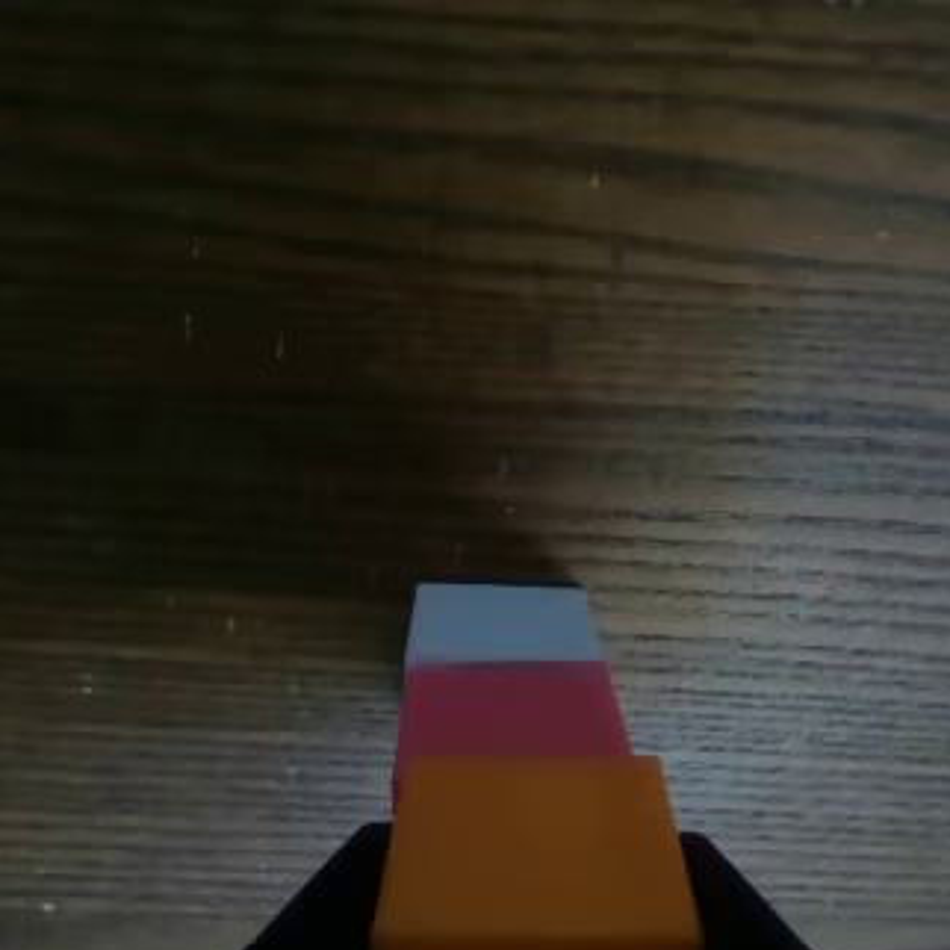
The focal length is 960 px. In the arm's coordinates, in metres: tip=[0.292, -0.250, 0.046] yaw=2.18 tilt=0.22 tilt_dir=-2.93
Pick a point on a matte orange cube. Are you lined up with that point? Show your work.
Matte orange cube: at (535, 942)
Where the gripper would land: (524, 886)
Gap right in the image ~ -0.001 m
Gap up in the image ~ 0.011 m, after correcting for the viewing angle (in raw pixels, the point is below the landing spot)
Image right, in the arm's axes = (cos(yaw), sin(yaw)) = (cos(2.18), sin(2.18)) = (-0.572, 0.820)
Image up, in the arm's axes = (-sin(yaw), cos(yaw)) = (-0.820, -0.572)
Move = gap right * image right + gap up * image up = -0.001 * (-0.572, 0.820) + 0.011 * (-0.820, -0.572) = (-0.008, -0.007) m
Goal = tip + move = (0.292, -0.250) + (-0.008, -0.007) = (0.284, -0.257) m
Length of the move = sqrt((-0.008)**2 + (-0.007)**2) = 0.011 m
Lined up (within 0.02 m)? 0.011 < 0.02, so yes
